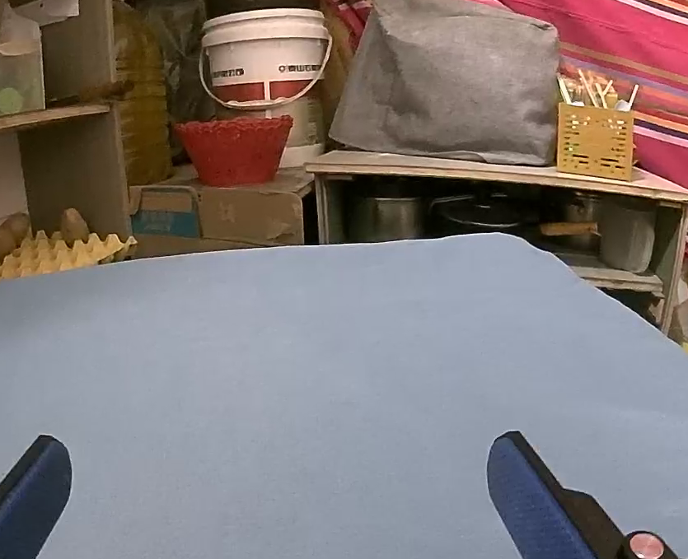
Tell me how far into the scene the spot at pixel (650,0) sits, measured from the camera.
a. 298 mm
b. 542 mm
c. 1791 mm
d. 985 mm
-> d
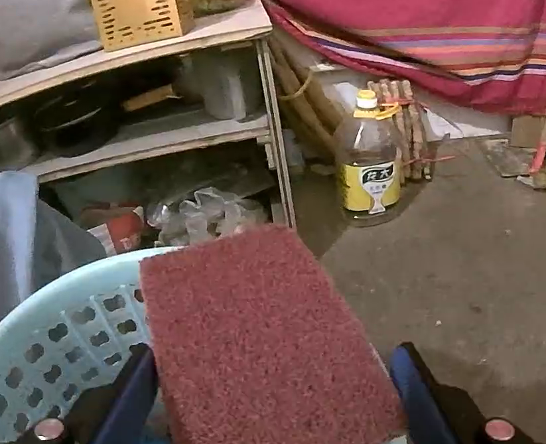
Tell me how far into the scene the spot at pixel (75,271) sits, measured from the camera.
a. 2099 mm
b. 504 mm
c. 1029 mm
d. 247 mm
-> d
